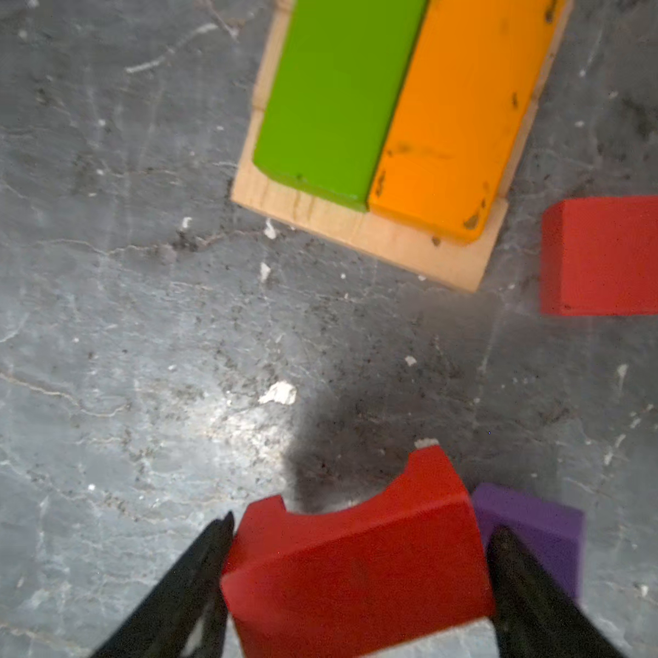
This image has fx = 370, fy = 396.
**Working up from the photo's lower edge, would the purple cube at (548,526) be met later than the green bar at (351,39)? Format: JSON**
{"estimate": "no"}

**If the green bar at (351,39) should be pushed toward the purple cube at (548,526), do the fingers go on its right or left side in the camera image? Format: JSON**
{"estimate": "left"}

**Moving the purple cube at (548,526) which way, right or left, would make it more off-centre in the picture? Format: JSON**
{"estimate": "right"}

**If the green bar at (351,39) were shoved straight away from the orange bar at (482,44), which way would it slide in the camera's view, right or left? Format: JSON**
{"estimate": "left"}

